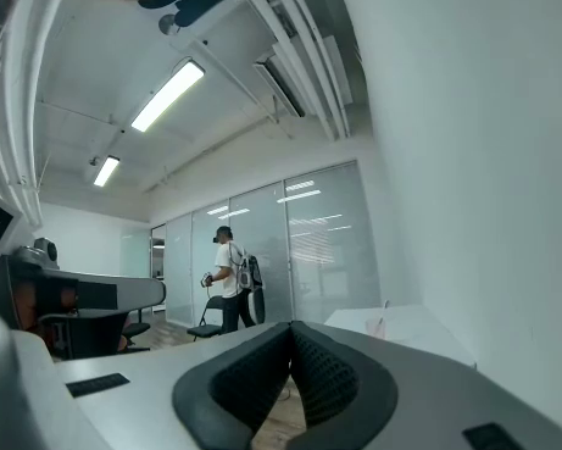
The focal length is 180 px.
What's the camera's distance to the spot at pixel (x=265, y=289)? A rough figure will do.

The distance between the lens and the spot at pixel (x=265, y=289) is 2.5 metres.

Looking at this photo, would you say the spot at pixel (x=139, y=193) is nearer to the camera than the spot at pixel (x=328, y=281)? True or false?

False.

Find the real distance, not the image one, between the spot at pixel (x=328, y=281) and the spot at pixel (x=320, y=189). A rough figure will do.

Measured in 3D, the distance from the spot at pixel (x=328, y=281) to the spot at pixel (x=320, y=189) is 1.2 metres.

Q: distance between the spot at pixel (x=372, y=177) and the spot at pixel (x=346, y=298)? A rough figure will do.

Measured point to point, the spot at pixel (x=372, y=177) and the spot at pixel (x=346, y=298) are 1.5 metres apart.

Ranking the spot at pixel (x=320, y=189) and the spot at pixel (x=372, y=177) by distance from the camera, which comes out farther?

Seen from the camera, of the spot at pixel (x=320, y=189) and the spot at pixel (x=372, y=177) the further one is the spot at pixel (x=320, y=189).

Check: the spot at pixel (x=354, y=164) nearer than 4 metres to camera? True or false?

True.

